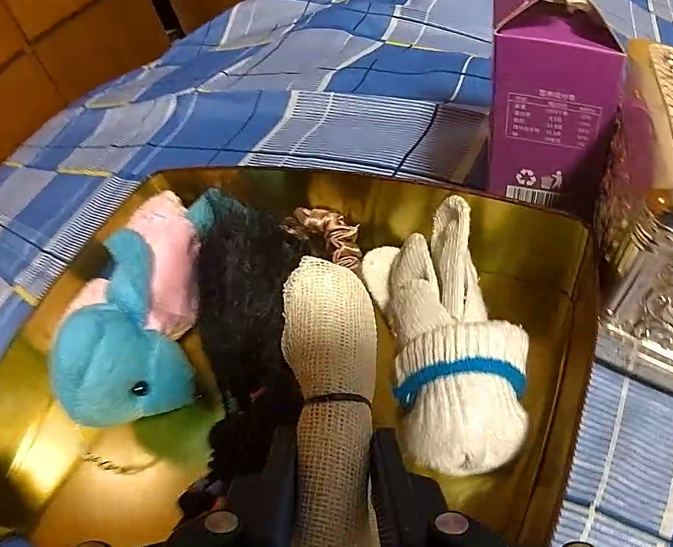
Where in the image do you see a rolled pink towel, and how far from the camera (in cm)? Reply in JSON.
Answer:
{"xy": [169, 251], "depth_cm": 20.3}

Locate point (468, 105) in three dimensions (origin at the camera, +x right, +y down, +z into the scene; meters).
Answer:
(0.107, -0.140, 0.324)

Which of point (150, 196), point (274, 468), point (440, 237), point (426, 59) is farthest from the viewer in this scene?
point (426, 59)

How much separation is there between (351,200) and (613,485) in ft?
0.610

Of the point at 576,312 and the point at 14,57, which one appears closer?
the point at 576,312

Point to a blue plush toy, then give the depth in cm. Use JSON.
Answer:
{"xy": [118, 355], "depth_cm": 16.5}

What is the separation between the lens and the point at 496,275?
208mm

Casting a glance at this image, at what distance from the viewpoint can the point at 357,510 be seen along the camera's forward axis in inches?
3.91

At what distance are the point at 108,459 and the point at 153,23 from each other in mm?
1188

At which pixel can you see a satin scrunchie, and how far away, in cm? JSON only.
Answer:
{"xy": [327, 239], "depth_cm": 21.9}

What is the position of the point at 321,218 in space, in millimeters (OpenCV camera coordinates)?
(-8, -31, 237)

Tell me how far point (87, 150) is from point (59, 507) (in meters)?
0.469

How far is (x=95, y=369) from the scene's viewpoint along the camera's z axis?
0.158m

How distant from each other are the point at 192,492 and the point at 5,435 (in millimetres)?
162

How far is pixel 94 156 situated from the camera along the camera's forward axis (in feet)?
1.544

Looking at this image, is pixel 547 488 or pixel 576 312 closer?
pixel 547 488

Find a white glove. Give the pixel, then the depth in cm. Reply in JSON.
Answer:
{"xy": [454, 368], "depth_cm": 13.5}

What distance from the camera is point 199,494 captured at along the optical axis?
0.462ft

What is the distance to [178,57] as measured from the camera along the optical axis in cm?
66.5

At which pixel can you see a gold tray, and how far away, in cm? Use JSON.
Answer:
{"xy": [552, 256], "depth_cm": 18.1}

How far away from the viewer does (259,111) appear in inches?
15.34

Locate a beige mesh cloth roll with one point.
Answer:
(330, 327)

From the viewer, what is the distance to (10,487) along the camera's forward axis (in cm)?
19.3
